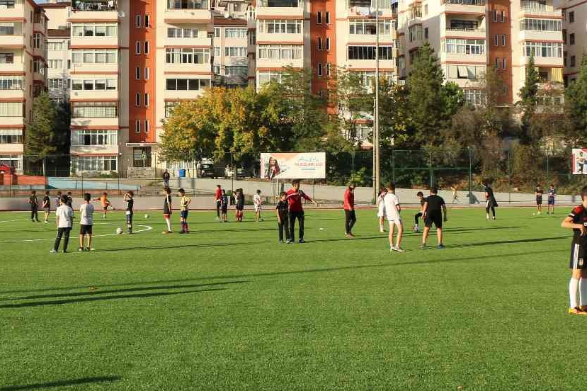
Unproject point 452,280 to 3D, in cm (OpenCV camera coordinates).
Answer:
(313, 166, 1494)

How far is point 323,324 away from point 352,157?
49495mm

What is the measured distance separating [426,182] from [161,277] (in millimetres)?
43382

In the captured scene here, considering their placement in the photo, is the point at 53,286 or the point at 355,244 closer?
the point at 53,286

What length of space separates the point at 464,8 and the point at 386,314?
68810 mm

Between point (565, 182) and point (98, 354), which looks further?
point (565, 182)

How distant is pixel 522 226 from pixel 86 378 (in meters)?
25.6

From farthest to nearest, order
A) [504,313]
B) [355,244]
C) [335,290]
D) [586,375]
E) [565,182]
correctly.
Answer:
[565,182], [355,244], [335,290], [504,313], [586,375]

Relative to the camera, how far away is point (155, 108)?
78272 mm

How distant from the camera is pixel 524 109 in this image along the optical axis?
68882 millimetres

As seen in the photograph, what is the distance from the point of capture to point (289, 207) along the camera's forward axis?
23.4 m

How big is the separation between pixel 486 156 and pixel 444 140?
4.57 meters

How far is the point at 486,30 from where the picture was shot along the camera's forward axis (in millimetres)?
76042

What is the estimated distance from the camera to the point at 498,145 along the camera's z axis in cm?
6301

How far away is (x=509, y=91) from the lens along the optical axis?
75590mm

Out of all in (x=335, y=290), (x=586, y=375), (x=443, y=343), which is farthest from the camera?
(x=335, y=290)

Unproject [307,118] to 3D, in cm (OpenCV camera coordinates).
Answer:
(125, -665, 6545)

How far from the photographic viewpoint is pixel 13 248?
22.6 m

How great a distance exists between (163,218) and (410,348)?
3212 cm

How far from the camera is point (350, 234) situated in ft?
86.2

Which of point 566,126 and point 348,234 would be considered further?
point 566,126

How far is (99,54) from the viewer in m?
76.8

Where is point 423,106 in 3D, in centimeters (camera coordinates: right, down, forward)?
(1108, -756, 6387)
